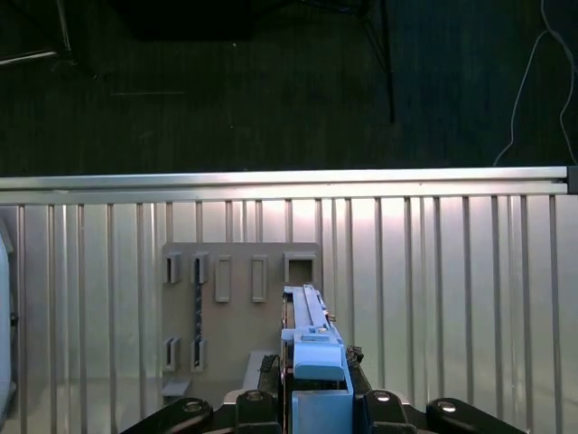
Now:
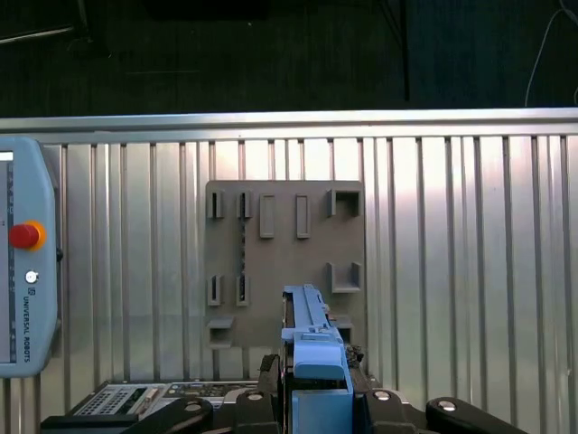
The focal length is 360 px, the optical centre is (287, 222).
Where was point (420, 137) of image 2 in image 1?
[379, 198]
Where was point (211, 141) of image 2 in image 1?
[169, 202]
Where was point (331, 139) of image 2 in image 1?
[289, 200]
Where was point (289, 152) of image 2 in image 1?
[247, 213]
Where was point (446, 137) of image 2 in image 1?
[406, 197]
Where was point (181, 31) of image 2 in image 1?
[166, 52]
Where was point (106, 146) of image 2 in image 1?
[63, 206]
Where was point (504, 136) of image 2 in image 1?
[464, 196]
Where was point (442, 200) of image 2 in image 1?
[401, 257]
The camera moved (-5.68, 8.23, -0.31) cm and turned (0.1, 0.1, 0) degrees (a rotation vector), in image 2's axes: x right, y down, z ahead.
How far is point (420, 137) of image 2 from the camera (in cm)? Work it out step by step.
Match in image 1: (379, 198)
Lens distortion: small
Without the rotation = (379, 198) rotated by (-0.1, -0.1, 0) degrees = (378, 199)
Disparity in y = 199 - 137 = 62 px
Pixels from centre = 199 - 222 = -23 px
Depth = (focal length * move down - pixels from centre * move ahead) / disparity = (360 * 8.23 - (-23) * (-0.31)) / 62 = (2962.8 - 7.13) / 62 = 2955.67 / 62 = 47.7 cm
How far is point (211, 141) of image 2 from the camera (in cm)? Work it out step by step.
Match in image 1: (169, 202)
Lens distortion: small
Without the rotation = (169, 202) rotated by (-0.1, -0.1, 0) degrees = (168, 203)
Disparity in y = 203 - 141 = 62 px
Pixels from centre = 203 - 222 = -19 px
Depth = (focal length * move down - pixels from centre * move ahead) / disparity = (360 * 8.23 - (-19) * (-0.31)) / 62 = (2962.8 - 5.89) / 62 = 2956.91 / 62 = 47.7 cm
